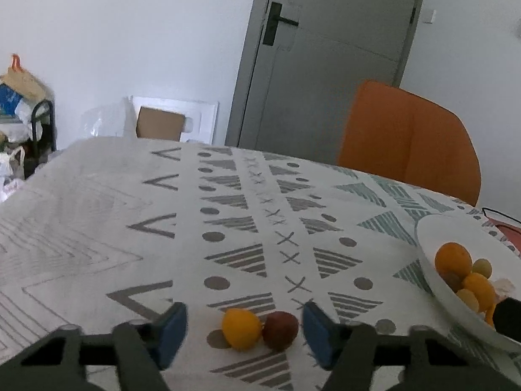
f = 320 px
[request] How wide does the dark red fruit located at <281, 330> measure?
[reply] 2.2 centimeters
[request] What is the Euclidean distance between the orange chair located at <410, 142> and the small orange fruit located at <241, 328>?
[reply] 76.8 centimeters
[request] Which is the closer of the two, the orange chair located at <410, 142> or the small orange fruit located at <241, 328>?
[reply] the small orange fruit
[request] Out of the dark red fruit located at <281, 330> and the grey door located at <334, 49>, which is closer in?
[reply] the dark red fruit
